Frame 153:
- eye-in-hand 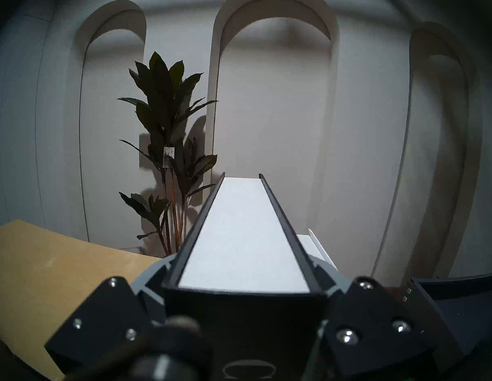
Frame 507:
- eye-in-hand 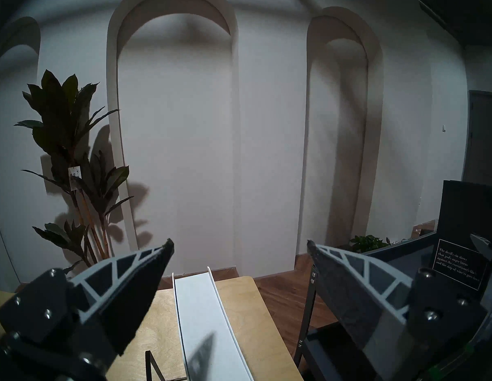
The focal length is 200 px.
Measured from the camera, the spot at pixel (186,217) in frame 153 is 1.4 m away.
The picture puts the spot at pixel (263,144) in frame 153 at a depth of 1.4 m.
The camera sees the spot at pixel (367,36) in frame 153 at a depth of 1.0 m.
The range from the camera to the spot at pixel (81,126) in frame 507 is 1.0 m.
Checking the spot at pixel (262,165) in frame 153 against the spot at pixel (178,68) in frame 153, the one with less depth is the spot at pixel (178,68) in frame 153.
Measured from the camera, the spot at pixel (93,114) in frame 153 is 1.5 m away.
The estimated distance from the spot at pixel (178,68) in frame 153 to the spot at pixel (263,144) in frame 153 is 0.8 m.
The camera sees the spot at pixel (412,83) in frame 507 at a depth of 1.6 m.
